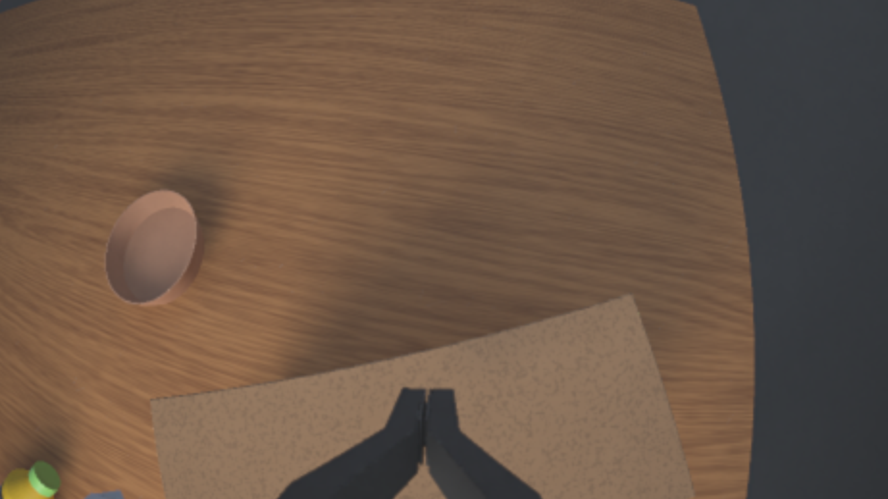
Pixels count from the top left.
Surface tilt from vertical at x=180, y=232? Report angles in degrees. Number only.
90
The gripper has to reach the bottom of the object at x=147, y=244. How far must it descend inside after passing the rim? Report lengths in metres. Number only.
0.021
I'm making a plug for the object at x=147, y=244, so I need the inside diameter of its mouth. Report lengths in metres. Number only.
0.103
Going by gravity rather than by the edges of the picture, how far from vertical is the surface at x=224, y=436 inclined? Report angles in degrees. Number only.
90
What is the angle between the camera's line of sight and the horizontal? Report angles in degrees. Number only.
69
